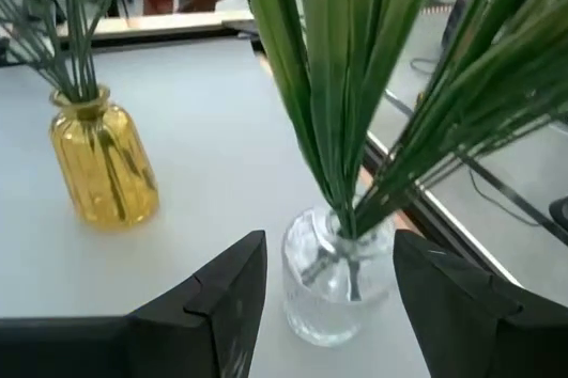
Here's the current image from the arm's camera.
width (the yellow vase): 6 centimeters.
